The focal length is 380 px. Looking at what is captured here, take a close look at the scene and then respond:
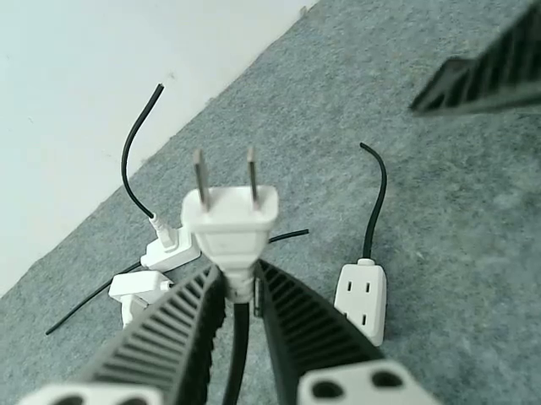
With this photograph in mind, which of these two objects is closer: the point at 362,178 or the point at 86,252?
the point at 362,178

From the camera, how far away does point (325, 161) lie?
0.358 metres

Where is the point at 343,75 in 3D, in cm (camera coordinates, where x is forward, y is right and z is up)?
(42.8, 8.4, 14.4)

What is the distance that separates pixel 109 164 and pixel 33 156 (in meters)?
0.082

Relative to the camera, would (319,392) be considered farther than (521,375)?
No

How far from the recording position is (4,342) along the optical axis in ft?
1.333

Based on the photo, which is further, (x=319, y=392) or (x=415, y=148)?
(x=415, y=148)

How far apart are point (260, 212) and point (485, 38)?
14.80 inches

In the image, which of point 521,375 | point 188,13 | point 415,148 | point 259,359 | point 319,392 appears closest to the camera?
point 319,392

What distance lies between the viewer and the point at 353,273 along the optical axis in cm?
25.8

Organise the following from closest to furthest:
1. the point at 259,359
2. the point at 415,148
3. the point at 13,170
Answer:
the point at 259,359, the point at 415,148, the point at 13,170

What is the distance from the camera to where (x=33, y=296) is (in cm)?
43.3

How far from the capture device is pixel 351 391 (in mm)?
69

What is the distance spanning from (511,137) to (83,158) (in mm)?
438

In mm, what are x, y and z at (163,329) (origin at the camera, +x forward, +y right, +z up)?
(91, -25, -30)

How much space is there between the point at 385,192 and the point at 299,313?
231mm

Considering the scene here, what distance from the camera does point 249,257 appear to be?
0.105 m

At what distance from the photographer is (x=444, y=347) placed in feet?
0.738

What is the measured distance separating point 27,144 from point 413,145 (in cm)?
39.6

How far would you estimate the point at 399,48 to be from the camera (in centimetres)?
41.2

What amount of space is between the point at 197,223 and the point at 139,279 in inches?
10.36

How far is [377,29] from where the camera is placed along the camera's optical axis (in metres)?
0.452

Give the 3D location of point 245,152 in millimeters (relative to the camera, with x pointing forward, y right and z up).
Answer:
(422, -26, 57)
